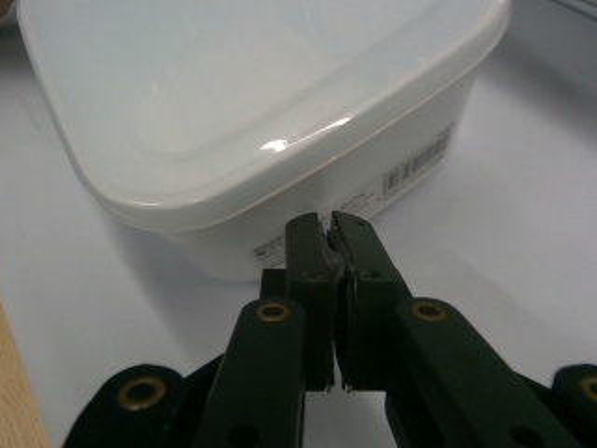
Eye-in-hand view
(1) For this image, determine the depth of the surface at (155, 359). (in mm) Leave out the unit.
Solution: 134
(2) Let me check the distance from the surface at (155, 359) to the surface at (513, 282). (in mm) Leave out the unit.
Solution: 117
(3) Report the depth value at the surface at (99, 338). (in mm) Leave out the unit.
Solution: 140
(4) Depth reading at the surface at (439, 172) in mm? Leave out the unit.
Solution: 144
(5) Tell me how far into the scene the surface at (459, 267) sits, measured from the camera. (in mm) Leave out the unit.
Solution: 129
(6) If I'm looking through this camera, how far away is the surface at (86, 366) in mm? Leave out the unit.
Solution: 137
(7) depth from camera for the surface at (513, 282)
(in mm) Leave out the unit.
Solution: 124
